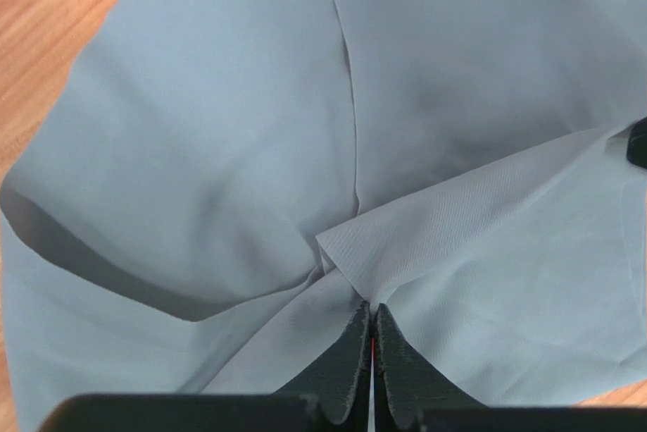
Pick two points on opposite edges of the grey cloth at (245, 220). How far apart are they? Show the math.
Real span: about 21.3 cm
Endpoints: (1, 223), (644, 217)
Span in pixels = sqrt((644 - 1)^2 + (223 - 217)^2) = 643 px
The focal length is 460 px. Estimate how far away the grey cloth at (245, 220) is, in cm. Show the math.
Distance = focal length * real span / span in pixels = 460 * 21.3 / 643 = 15.2 cm
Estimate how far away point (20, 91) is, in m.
0.135
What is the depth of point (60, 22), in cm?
13.4
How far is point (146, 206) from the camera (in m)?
0.144
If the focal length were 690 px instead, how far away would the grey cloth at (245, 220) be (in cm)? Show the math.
Distance = focal length * real span / span in pixels = 690 * 21.3 / 643 = 22.9 cm
